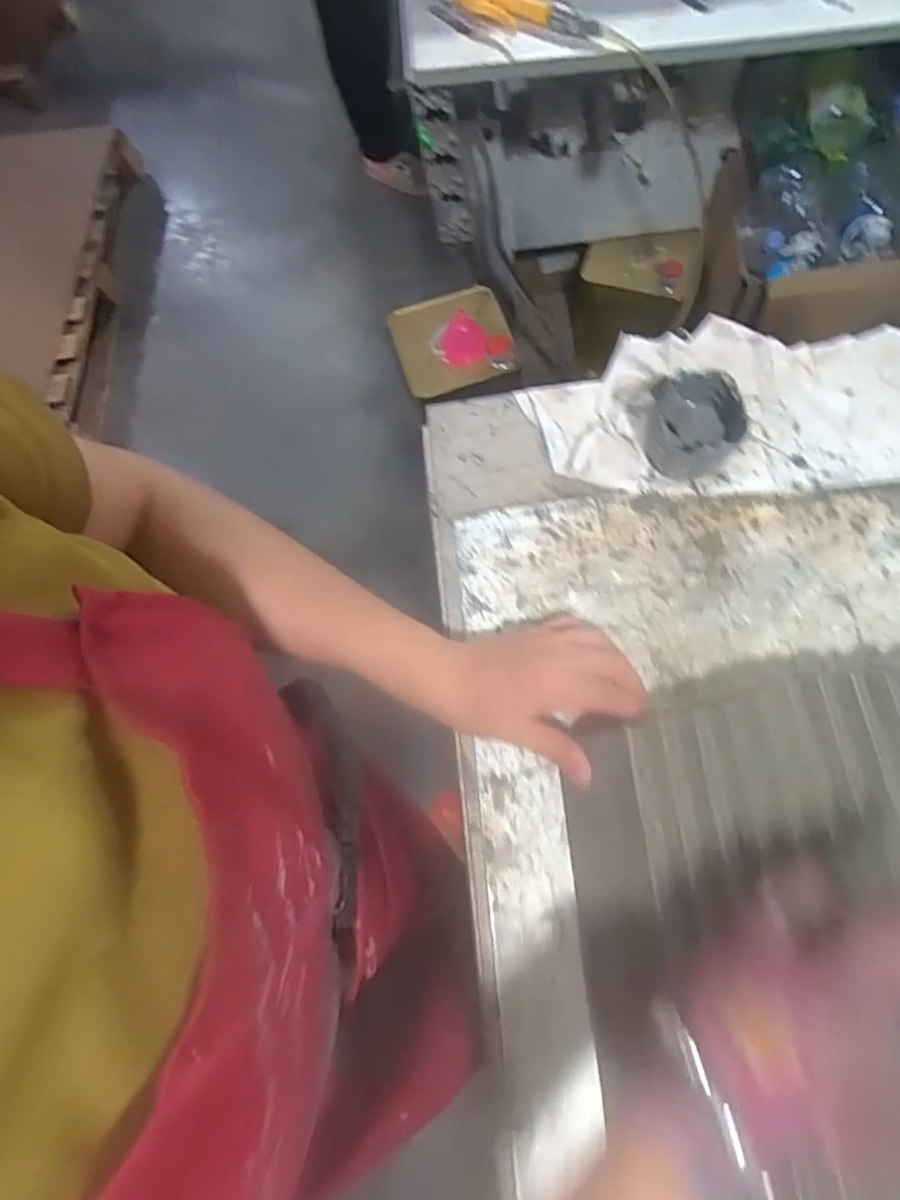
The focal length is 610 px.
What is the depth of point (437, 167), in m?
0.857
